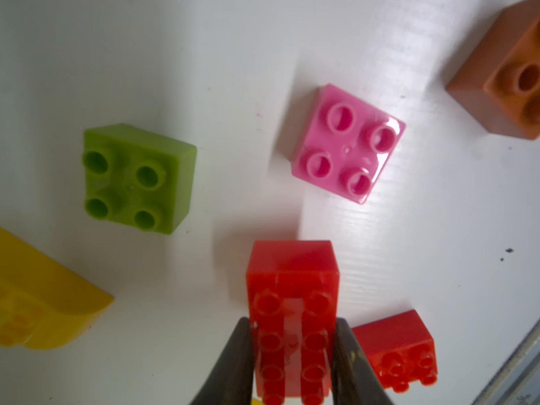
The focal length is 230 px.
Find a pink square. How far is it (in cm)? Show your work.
Pixel: (351, 137)
Endpoints: (305, 126), (384, 165)
Apparent size = √((384 − 305)² + (165 − 126)²) = 88 px
Physical size ≈ 3.3 cm
Depth = focal length × physical size ÷ apparent size = 230 × 3.3 ÷ 88 = 8.6 cm
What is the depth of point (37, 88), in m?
0.087
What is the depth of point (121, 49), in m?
0.083
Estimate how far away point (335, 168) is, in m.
0.087
